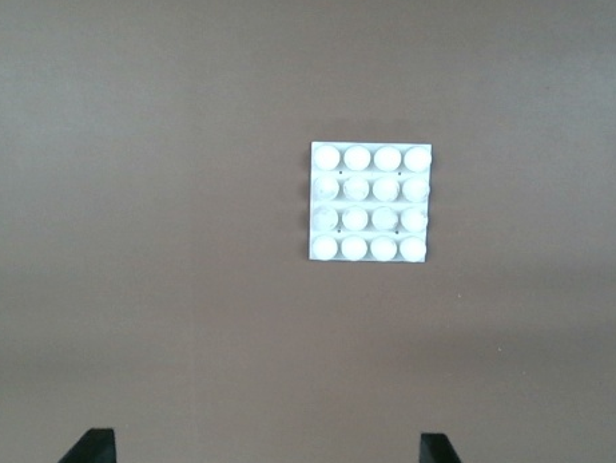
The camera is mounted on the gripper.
What's the depth to the point at (596,18) (cm)? Digits only.
53.5

What's the depth to the point at (297,454) (cm)? Digits only.
60.8

What's the depth to the point at (214,226) (cm)? Digits only.
57.2

